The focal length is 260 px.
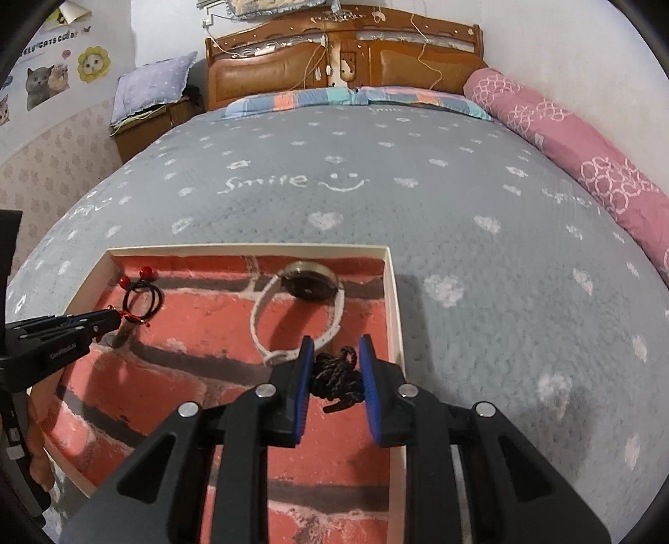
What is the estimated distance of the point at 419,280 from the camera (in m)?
0.224

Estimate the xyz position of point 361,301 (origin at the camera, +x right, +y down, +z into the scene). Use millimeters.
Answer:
(20, 21, 206)

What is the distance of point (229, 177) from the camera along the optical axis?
41.8 cm

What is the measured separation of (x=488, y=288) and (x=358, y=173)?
27.5 centimetres

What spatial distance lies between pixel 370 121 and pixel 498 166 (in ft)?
1.410

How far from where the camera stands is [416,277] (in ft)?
0.742

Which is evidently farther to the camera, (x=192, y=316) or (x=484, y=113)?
(x=484, y=113)

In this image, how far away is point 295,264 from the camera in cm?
18.2

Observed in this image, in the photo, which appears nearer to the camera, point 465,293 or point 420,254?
point 465,293

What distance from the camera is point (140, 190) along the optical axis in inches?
17.57

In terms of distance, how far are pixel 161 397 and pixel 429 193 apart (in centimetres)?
39.1

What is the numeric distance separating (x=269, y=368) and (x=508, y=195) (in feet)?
1.387

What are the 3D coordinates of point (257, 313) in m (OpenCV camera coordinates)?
(-0.052, 0.026, 0.167)

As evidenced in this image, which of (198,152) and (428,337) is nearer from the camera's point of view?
(428,337)

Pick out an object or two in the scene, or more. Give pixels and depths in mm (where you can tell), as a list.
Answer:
- white-strapped watch (310, 285): 185 mm
- black braided cord (337, 379)
- grey bedspread (460, 209): 308 mm

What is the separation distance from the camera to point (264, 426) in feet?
0.203

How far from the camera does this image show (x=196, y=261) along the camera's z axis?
0.228 m

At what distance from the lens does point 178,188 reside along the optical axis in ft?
1.368
